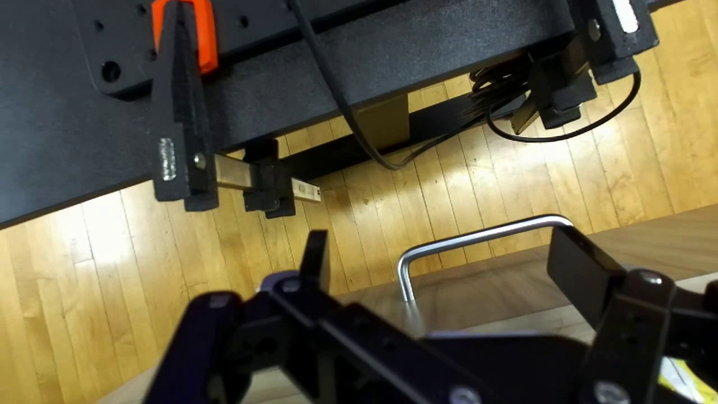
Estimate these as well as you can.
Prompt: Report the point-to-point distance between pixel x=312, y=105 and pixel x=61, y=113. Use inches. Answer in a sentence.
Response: From pixel x=312, y=105 to pixel x=61, y=113 it is 5.8 inches.

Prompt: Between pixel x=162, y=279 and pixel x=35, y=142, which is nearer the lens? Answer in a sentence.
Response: Between pixel x=35, y=142 and pixel x=162, y=279, the one more in the foreground is pixel x=35, y=142.

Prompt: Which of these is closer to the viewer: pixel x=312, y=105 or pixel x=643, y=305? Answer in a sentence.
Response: Between pixel x=312, y=105 and pixel x=643, y=305, the lens is nearest to pixel x=643, y=305.

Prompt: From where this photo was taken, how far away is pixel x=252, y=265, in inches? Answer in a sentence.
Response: From where the picture was taken, pixel x=252, y=265 is about 40.8 inches away.

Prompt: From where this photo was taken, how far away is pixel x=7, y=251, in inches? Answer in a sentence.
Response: Pixel x=7, y=251 lies at roughly 44.9 inches from the camera.

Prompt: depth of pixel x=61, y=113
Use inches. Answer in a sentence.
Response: Relative to the camera, pixel x=61, y=113 sits at a depth of 9.3 inches.

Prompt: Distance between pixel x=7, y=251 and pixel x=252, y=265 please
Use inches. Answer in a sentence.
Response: The segment joining pixel x=7, y=251 and pixel x=252, y=265 has a length of 28.1 inches.

